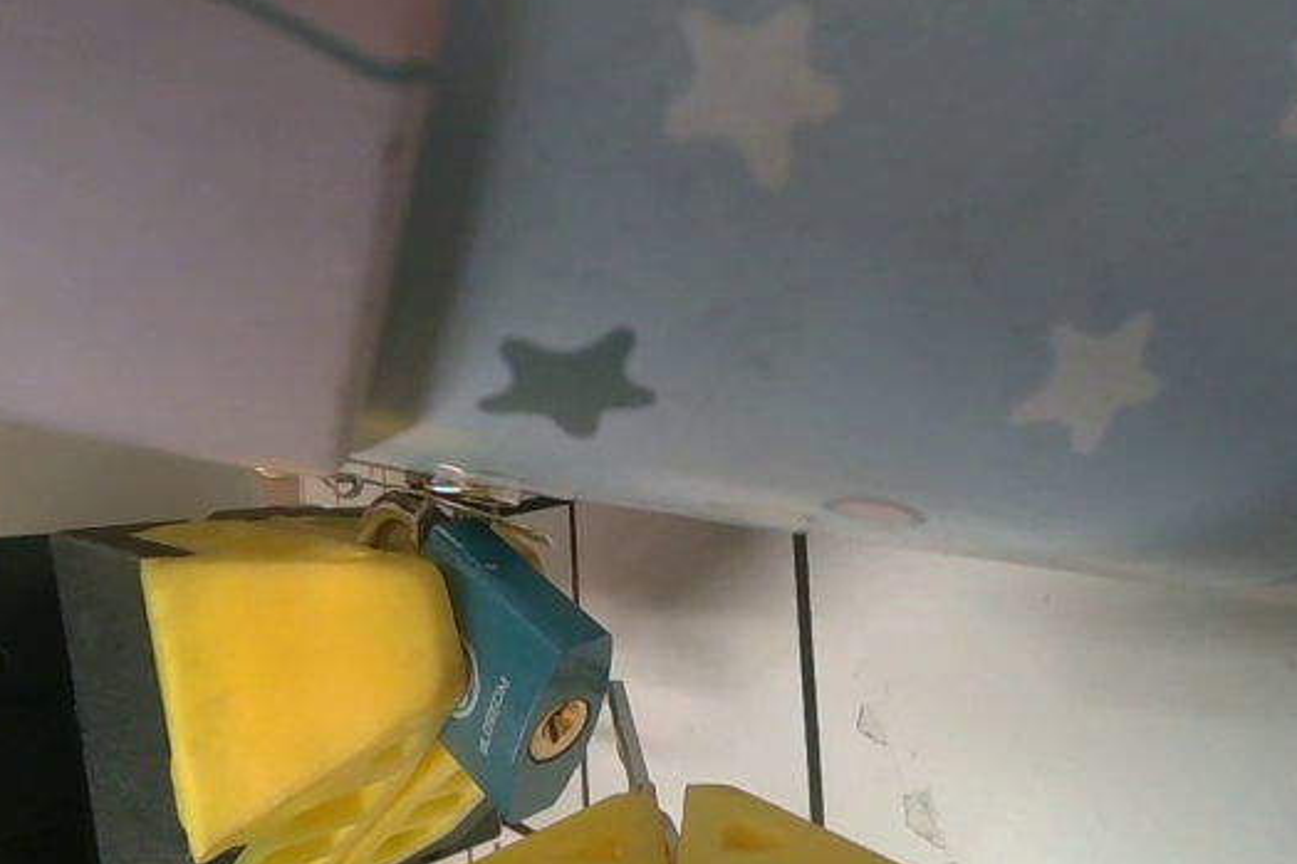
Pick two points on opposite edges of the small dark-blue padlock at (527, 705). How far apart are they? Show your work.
Physical size ≈ 3.0 cm
Edge pixels: (513, 548), (537, 810)
Size in pixels = √((537 - 513)² + (810 - 548)²) = 263 px
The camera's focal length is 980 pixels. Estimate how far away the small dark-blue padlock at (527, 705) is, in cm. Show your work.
Depth = focal length × physical size / size in pixels = 980 × 3.0 / 263 = 11.2 cm
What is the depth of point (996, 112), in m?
0.051
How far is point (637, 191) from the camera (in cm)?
5.3
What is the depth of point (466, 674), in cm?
10.8
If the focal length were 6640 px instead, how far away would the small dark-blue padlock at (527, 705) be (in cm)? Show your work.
Depth = focal length × physical size / size in pixels = 6640 × 3.0 / 263 = 75.7 cm
